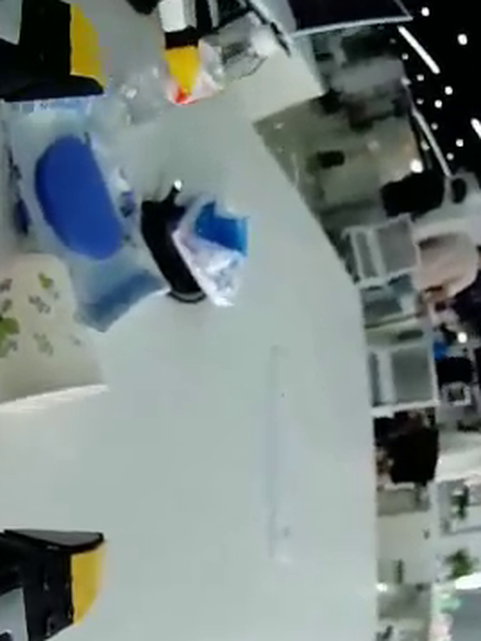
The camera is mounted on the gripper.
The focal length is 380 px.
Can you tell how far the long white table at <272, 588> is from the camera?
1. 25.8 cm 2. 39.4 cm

2.

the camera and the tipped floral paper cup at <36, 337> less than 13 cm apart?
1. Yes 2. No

2.

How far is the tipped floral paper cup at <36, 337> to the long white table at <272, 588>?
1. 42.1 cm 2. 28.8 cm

1.

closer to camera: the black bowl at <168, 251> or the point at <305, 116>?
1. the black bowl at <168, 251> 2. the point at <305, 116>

1.

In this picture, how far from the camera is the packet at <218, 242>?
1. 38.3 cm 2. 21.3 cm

1.

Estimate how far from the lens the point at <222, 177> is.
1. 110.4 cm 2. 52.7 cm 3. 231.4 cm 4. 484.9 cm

2.

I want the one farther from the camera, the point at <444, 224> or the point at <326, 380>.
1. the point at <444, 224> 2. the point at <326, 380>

1.

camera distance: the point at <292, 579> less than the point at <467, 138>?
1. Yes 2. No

1.

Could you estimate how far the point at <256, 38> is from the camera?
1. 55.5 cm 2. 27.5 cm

2.

